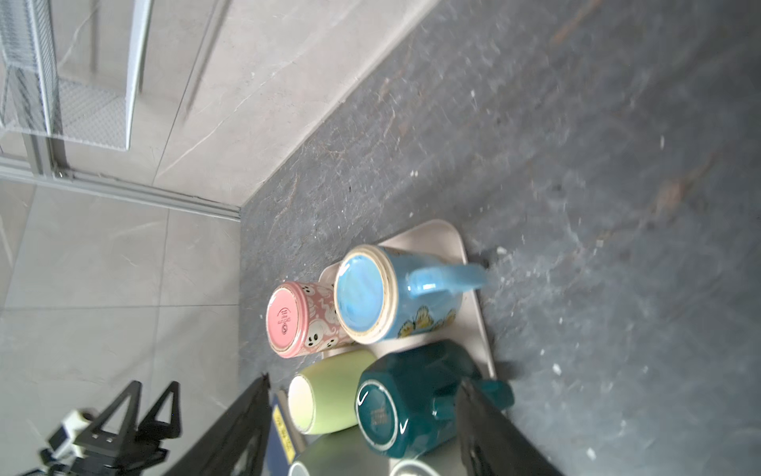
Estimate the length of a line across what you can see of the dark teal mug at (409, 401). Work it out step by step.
Physical span: about 12.2 cm
Edges: (360, 429), (476, 365)
Span in the image = sqrt((476 - 360)^2 + (429 - 365)^2) = 132 px
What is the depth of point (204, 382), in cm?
70.9
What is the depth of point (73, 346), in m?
0.575
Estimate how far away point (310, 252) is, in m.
0.524
